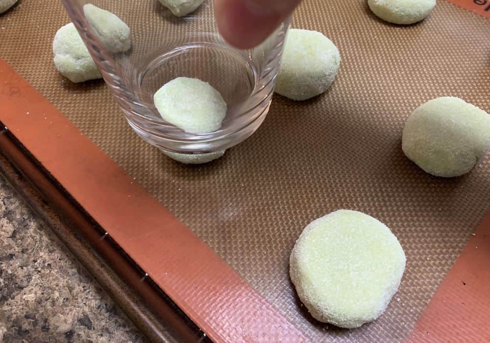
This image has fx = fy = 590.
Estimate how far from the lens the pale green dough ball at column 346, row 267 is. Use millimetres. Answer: 229 millimetres
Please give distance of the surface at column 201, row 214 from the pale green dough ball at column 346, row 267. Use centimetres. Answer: 6.7 centimetres
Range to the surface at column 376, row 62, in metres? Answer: 0.303 metres
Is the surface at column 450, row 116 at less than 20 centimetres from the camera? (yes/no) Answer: no
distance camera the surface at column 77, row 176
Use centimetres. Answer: 26.4 centimetres
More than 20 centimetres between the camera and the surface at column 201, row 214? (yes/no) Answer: yes
